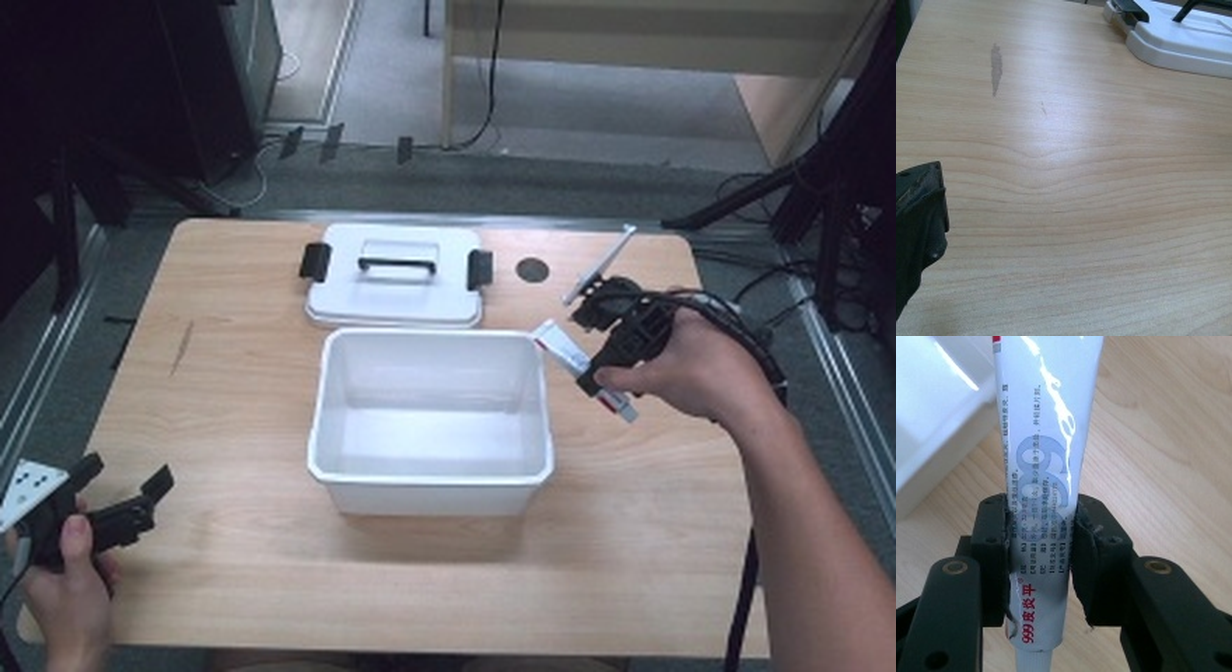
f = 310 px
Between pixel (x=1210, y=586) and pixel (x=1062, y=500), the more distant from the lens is pixel (x=1210, y=586).
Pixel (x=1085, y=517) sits 0.09 m from the camera.
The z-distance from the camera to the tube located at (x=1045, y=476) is 0.08 m.
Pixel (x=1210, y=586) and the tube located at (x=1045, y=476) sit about 0.25 m from each other.
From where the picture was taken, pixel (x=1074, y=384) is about 0.08 m away.
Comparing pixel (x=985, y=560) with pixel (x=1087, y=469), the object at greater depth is pixel (x=1087, y=469).
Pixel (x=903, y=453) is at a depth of 0.22 m.
